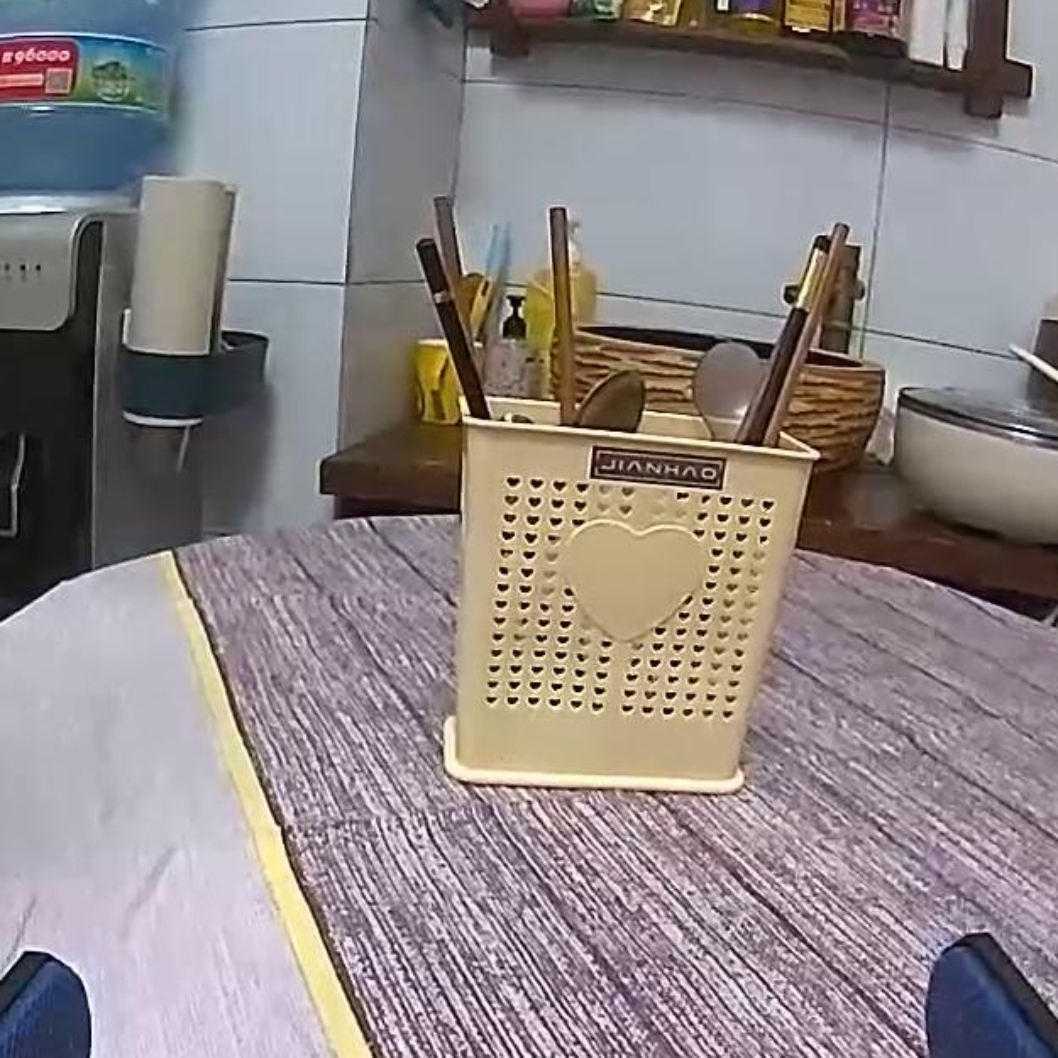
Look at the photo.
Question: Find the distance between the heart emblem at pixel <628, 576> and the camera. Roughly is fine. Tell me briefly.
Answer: Somewhere near 409 mm.

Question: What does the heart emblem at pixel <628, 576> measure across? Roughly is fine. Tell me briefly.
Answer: 52 mm

